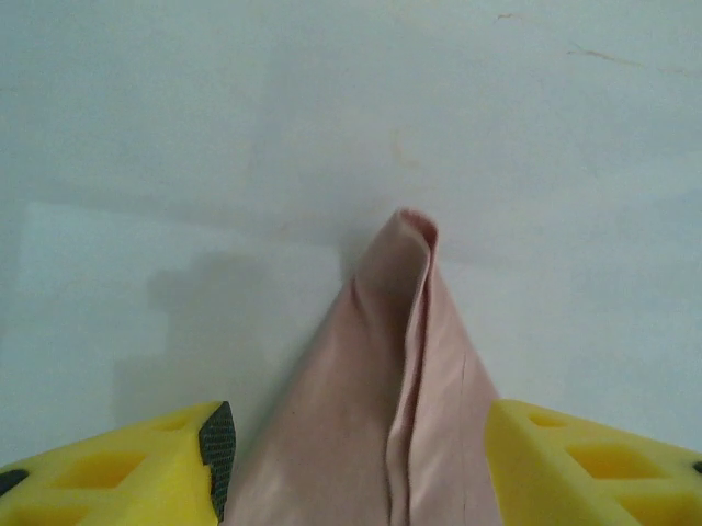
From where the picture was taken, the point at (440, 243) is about 14.1 centimeters away.
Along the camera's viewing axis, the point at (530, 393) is 15.0 centimeters out.
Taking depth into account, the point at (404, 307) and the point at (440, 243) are 2.4 centimeters apart.
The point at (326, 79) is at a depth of 13.3 centimeters.
